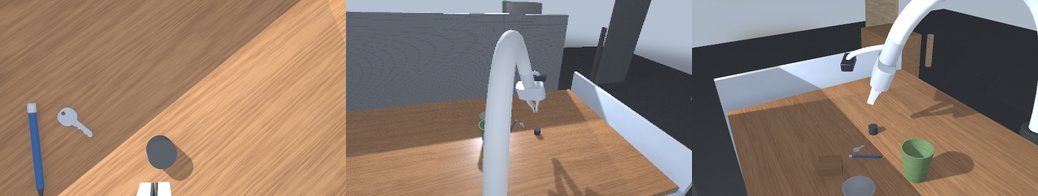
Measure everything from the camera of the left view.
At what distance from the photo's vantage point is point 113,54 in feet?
0.765

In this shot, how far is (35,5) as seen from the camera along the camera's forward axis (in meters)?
0.218

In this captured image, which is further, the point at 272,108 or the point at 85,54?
the point at 272,108

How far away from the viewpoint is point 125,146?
237 mm

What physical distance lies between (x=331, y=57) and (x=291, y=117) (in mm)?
100

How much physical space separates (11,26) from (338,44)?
390 millimetres

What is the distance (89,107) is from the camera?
0.229 m

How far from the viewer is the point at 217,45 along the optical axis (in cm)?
25.5

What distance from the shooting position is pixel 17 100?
21.6cm

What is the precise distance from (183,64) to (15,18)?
0.582 ft

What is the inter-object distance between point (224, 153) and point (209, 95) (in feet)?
0.241

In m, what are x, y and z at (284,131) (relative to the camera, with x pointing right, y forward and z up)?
(0.142, 0.274, -0.043)

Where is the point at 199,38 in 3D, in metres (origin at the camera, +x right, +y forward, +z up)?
(0.031, 0.251, 0.070)

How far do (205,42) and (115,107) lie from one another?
0.419 feet

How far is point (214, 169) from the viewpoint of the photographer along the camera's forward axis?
0.844 feet

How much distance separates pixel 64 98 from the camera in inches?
8.84

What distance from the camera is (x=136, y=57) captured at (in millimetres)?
238

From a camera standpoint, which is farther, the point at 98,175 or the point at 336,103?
the point at 336,103

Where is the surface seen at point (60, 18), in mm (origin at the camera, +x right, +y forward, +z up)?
(-117, 223, 82)

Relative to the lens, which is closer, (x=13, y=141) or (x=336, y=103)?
(x=13, y=141)

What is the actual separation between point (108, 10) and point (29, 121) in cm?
13.9
